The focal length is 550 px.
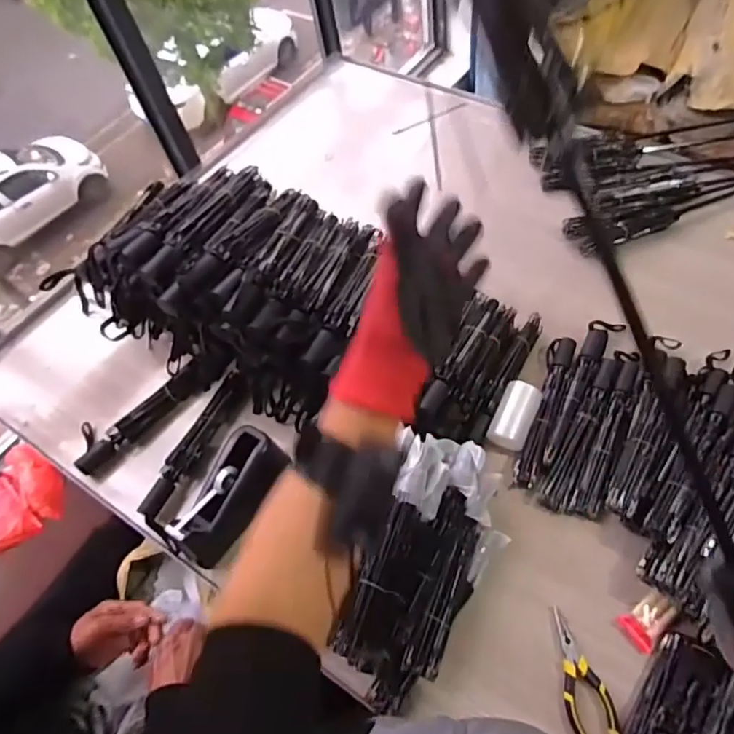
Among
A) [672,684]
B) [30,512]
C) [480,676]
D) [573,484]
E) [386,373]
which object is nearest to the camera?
[386,373]

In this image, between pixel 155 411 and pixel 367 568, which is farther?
pixel 155 411

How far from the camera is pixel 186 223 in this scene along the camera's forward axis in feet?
2.967

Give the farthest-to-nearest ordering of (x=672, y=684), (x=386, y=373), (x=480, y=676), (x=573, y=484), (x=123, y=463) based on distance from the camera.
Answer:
1. (x=123, y=463)
2. (x=573, y=484)
3. (x=480, y=676)
4. (x=672, y=684)
5. (x=386, y=373)

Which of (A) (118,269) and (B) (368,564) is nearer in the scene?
(B) (368,564)

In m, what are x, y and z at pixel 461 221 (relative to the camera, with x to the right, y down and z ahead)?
(0.083, -0.125, 0.473)

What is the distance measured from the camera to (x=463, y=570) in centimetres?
74.9

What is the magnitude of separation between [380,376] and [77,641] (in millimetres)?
682

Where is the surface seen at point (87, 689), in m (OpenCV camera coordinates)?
(-0.415, 0.484, 0.865)

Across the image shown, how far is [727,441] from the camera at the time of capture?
0.751 meters

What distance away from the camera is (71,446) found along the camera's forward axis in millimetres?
1139

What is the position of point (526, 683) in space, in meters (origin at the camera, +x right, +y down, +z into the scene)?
(0.214, 0.421, 0.708)

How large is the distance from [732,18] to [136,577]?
2.411m

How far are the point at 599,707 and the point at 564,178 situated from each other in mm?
966

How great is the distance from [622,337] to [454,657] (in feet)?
1.938

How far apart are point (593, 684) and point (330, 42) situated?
179.2 cm

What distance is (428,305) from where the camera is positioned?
15.35 inches

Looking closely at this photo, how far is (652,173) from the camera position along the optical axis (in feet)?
3.632

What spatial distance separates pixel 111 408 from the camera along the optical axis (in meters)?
1.188

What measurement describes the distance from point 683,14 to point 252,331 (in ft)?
7.433

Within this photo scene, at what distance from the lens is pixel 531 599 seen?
745 millimetres

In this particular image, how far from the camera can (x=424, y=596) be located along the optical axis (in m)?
0.728

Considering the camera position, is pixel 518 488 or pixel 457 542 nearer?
pixel 457 542
